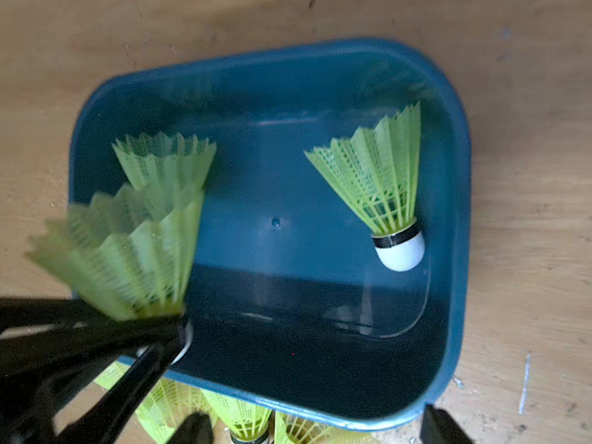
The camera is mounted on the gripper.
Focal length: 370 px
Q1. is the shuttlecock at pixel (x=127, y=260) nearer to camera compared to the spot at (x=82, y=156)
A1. yes

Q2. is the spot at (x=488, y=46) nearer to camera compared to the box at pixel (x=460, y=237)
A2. no

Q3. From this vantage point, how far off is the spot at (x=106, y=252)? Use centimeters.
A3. about 14.7 centimeters

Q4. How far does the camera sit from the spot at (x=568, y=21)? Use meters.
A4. about 0.178 meters

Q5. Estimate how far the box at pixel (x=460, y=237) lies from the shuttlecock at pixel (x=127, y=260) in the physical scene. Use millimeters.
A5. about 132 millimeters

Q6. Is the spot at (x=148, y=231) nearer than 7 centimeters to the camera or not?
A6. no

